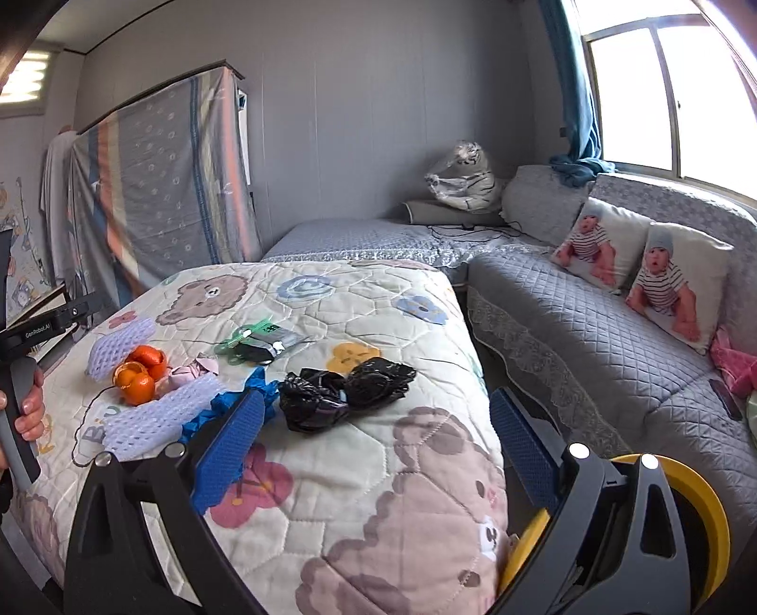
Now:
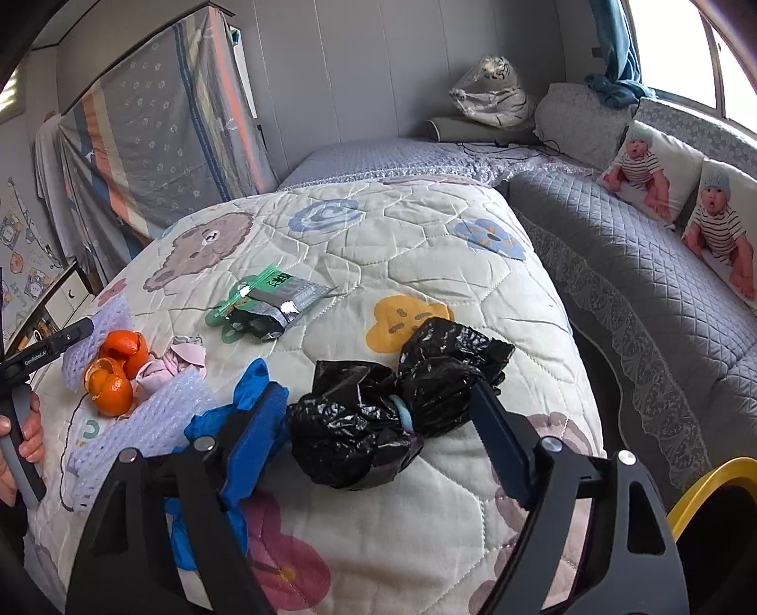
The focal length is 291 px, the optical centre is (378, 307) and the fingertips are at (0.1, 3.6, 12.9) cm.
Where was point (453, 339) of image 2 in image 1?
[378, 365]
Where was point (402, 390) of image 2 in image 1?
[344, 386]
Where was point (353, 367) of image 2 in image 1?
[319, 371]
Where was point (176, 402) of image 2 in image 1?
[200, 391]
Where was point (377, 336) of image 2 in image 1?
[333, 364]
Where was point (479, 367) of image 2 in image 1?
[391, 378]
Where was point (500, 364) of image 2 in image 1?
[404, 378]
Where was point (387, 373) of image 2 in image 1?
[338, 377]
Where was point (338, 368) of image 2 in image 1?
[308, 372]
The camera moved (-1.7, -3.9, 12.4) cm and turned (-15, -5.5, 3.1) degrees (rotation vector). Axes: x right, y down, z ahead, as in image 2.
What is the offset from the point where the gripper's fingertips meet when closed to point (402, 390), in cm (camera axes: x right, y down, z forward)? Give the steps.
Match in image 1: (344, 386)
Lens distortion: small
Without the rotation = (344, 386) rotated by (15, 5.5, -3.1) degrees = (375, 309)
Parallax in y = 309 - 390 = -81 px
Pixels from centre = 309 - 307 = 2 px
Depth = (focal length * move down - pixels from centre * move ahead) / parallax = (291 * (-3.9) - 2 * 12.4) / (-81) = (-1134.9 - 24.8) / (-81) = -1159.7 / (-81) = 14.3 cm
Right of the camera = (x - centre x) * depth / focal length = (402 - 378) * 14.3 / 291 = 1.2 cm
Down from the camera = (y - centre y) * depth / focal length = (390 - 307) * 14.3 / 291 = 4.1 cm
Offset = (right, down, depth) - fingertips = (1.2, 4.1, 14.3) - (0.1, 3.6, 12.9) = (1.1, 0.5, 1.4) cm
Between the fingers? maybe
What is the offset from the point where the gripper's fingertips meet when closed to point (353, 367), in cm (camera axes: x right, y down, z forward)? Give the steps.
Match in image 1: (319, 371)
Lens distortion: small
Without the rotation = (319, 371) rotated by (15, 5.5, -3.1) degrees = (350, 296)
Parallax in y = 296 - 367 = -71 px
Pixels from centre = 296 - 307 = -11 px
Depth = (focal length * move down - pixels from centre * move ahead) / parallax = (291 * (-3.9) - (-11) * 12.4) / (-71) = (-1134.9 - (-136.4)) / (-71) = -998.5 / (-71) = 14.1 cm
Right of the camera = (x - centre x) * depth / focal length = (353 - 378) * 14.1 / 291 = -1.2 cm
Down from the camera = (y - centre y) * depth / focal length = (367 - 307) * 14.1 / 291 = 2.9 cm
Offset = (right, down, depth) - fingertips = (-1.2, 2.9, 14.1) - (0.1, 3.6, 12.9) = (-1.3, -0.7, 1.2) cm
Between the fingers? maybe
